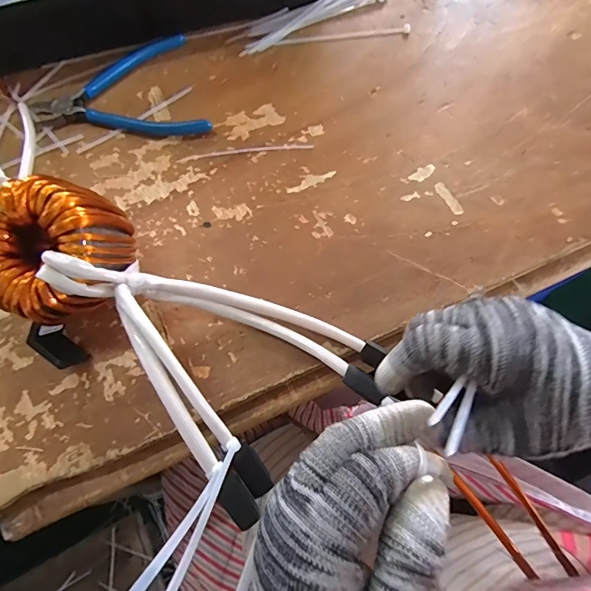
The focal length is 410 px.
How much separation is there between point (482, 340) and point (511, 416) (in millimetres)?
41

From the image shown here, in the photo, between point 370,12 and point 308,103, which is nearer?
point 308,103

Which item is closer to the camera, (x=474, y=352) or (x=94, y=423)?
(x=474, y=352)

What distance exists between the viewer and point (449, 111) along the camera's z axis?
367 mm

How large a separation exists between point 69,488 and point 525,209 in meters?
0.39

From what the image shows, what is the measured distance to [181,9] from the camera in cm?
37.9

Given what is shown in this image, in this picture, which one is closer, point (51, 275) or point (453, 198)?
point (51, 275)

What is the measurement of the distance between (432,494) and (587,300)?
3.949 feet

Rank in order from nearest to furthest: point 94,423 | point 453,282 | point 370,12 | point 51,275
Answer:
point 51,275 < point 94,423 < point 453,282 < point 370,12

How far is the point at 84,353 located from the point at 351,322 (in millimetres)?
185

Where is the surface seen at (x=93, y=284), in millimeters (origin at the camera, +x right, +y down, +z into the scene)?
(-118, -6, 239)

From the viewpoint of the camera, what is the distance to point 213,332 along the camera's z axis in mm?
286

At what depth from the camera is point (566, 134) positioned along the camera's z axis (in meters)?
0.35

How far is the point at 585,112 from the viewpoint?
36.1cm

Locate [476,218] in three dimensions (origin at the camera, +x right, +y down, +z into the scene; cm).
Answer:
(14.3, -6.0, 32.2)

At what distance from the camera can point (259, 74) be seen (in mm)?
378

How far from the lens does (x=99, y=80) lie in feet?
1.20

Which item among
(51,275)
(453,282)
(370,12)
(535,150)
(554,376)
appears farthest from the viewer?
(370,12)

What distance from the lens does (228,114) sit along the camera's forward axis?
361 millimetres

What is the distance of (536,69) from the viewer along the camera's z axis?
1.266ft

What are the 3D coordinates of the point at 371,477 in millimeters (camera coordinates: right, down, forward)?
(29, 70, 157)

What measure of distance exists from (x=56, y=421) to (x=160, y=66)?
31.8cm

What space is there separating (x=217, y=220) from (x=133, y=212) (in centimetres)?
6.7
